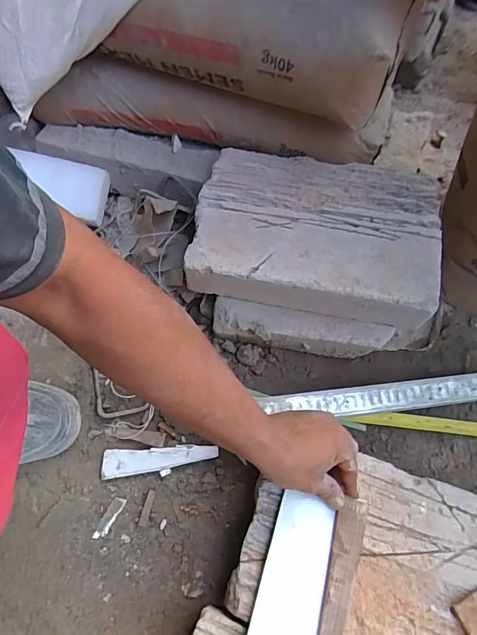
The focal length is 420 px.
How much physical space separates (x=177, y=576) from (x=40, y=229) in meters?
0.437

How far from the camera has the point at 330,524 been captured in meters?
0.446

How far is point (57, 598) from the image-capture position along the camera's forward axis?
1.564 ft

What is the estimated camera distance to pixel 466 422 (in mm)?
556

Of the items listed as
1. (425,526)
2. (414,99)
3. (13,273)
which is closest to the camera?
(13,273)

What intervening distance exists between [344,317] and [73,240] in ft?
1.200

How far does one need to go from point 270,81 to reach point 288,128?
3.11 inches

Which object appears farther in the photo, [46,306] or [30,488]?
[30,488]

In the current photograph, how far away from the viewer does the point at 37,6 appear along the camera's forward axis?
0.508m

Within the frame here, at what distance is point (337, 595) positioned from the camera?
0.409 meters

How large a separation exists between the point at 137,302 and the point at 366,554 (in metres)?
0.359

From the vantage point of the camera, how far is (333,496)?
435 mm

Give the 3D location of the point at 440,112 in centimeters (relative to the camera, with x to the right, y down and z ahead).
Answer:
(38.4, -38.9, 80.1)

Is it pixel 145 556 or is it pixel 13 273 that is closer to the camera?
pixel 13 273

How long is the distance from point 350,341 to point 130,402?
0.303 metres

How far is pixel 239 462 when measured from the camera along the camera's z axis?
54.7 cm

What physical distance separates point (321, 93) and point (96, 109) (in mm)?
359

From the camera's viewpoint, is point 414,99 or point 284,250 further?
point 414,99

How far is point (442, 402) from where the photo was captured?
1.791 feet

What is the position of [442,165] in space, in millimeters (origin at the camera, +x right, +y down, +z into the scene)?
(356, -266, 734)

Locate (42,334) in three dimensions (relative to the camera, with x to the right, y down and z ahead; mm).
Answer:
(-282, 25, 607)

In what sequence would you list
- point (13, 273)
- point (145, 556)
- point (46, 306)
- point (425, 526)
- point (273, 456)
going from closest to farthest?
point (13, 273)
point (46, 306)
point (273, 456)
point (425, 526)
point (145, 556)

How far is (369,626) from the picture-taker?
1.360 ft
